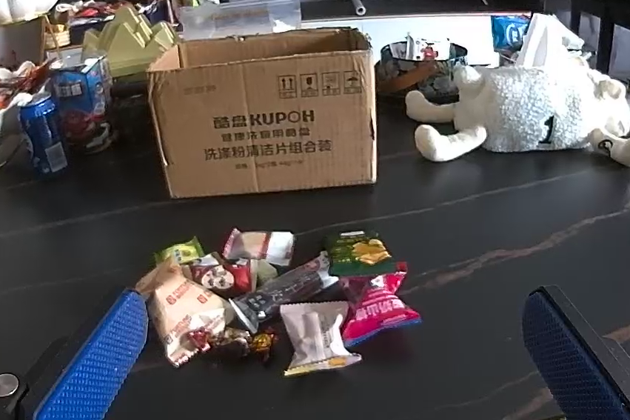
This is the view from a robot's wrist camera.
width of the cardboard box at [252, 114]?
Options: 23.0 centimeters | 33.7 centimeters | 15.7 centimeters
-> 23.0 centimeters
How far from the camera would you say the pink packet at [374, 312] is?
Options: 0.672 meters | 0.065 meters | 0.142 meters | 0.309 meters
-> 0.309 meters
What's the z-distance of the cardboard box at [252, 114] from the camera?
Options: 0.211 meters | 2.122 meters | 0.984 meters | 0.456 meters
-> 0.456 meters
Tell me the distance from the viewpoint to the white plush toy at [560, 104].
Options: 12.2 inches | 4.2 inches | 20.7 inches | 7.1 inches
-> 20.7 inches
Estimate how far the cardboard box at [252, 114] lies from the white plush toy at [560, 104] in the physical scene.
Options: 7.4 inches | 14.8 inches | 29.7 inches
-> 14.8 inches
